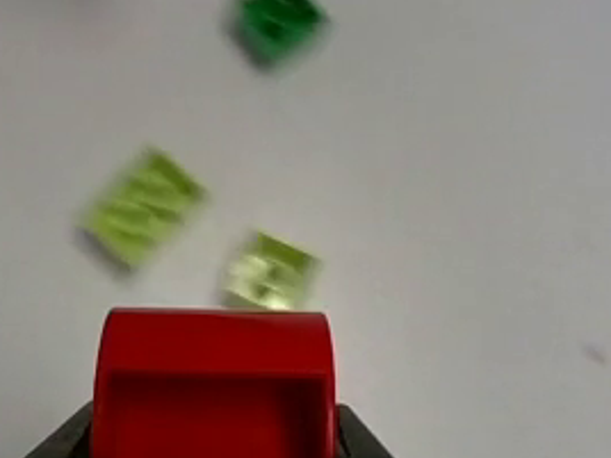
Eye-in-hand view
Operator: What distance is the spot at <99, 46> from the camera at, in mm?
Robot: It's about 419mm away.
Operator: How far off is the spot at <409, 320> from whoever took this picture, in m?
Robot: Roughly 0.41m from the viewpoint.
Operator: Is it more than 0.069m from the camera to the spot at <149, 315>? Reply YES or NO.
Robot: YES
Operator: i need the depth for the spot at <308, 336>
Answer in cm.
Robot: It's roughly 12cm from the lens.
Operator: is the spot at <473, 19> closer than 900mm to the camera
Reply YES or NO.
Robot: YES
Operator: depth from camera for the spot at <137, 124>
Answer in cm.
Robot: I'd estimate 41cm.
